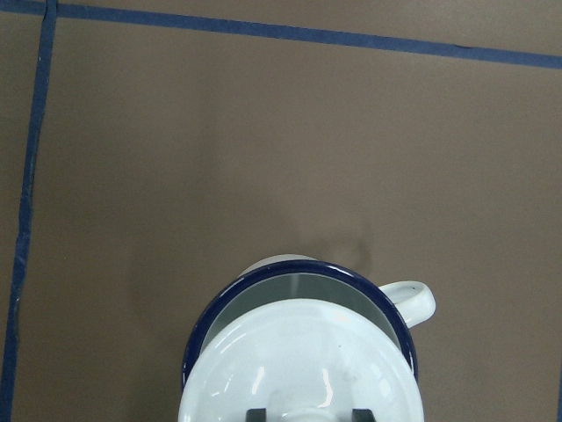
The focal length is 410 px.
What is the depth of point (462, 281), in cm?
29.7
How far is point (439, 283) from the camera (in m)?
0.30
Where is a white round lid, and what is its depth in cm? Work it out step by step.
Position in the image: (299, 360)
Edge pixels: (197, 360), (405, 360)
Apparent size = 405 - 197 = 208 px
True size ≈ 8.6 cm
Depth = focal length × true size / apparent size = 410 × 8.6 / 208 = 17.0 cm
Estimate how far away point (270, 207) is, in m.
0.29
